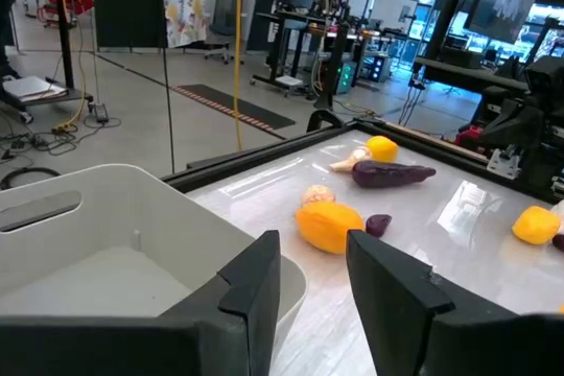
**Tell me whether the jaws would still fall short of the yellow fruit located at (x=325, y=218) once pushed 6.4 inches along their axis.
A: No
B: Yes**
B: Yes

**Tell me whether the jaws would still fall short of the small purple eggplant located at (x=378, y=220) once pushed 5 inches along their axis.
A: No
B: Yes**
B: Yes

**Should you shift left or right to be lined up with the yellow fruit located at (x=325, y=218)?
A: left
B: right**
B: right

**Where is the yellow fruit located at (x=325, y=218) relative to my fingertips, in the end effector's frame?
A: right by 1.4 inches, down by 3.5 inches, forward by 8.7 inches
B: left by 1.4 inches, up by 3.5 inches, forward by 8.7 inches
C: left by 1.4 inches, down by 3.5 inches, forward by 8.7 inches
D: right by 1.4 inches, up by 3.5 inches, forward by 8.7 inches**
A: right by 1.4 inches, down by 3.5 inches, forward by 8.7 inches

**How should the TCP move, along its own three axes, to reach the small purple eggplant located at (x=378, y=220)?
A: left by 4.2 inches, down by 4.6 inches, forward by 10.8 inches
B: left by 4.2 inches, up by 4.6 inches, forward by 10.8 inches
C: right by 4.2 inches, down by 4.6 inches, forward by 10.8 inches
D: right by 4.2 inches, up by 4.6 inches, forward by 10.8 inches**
C: right by 4.2 inches, down by 4.6 inches, forward by 10.8 inches

